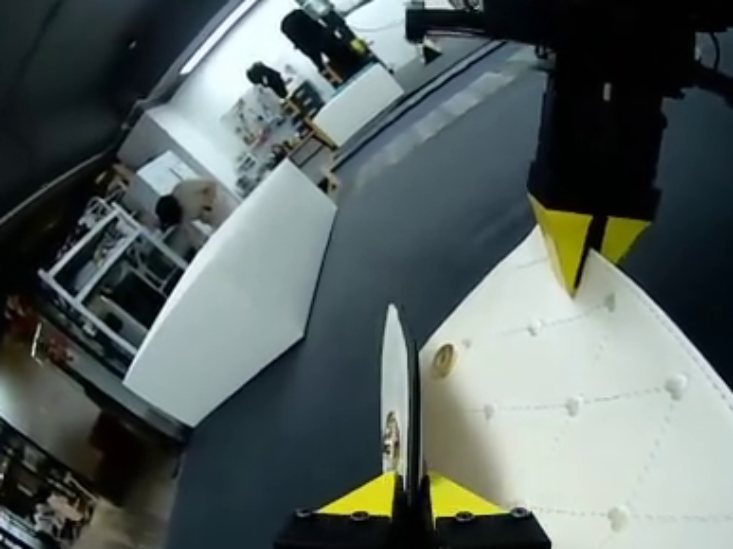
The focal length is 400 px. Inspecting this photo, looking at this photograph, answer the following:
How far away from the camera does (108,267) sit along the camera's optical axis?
3311 millimetres

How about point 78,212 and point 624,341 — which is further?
point 78,212

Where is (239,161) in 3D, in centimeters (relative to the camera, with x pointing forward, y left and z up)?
(522.1, 175.9, 158.7)

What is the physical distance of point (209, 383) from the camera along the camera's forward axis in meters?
0.532

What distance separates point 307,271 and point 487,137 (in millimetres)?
319

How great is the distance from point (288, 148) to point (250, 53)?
1428mm

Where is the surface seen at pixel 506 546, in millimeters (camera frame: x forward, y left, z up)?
(64, -28, -54)

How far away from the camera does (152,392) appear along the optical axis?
55.6 cm

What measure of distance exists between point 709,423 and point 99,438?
429.1 cm

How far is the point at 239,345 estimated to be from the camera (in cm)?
49.3

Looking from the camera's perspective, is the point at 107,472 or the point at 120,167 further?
the point at 120,167

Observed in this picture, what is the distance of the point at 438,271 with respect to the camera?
36.6 cm

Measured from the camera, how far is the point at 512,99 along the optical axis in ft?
1.868

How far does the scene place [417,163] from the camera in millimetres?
647

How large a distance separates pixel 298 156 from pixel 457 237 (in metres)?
5.045

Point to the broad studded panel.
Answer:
[603,451]

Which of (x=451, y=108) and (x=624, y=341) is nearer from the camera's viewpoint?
(x=624, y=341)

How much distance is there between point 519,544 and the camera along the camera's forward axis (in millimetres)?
63
